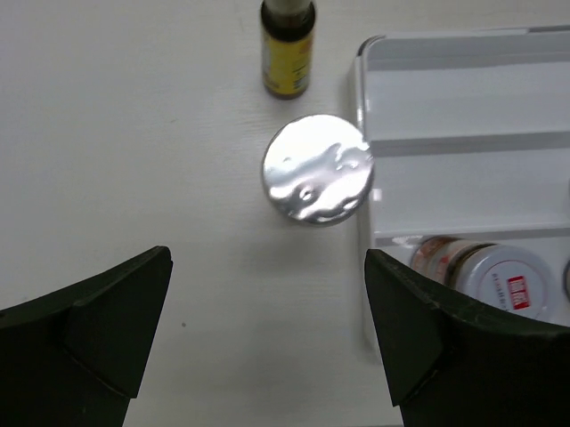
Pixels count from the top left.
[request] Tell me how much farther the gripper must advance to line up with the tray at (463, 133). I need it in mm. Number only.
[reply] 179
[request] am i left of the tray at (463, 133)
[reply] yes
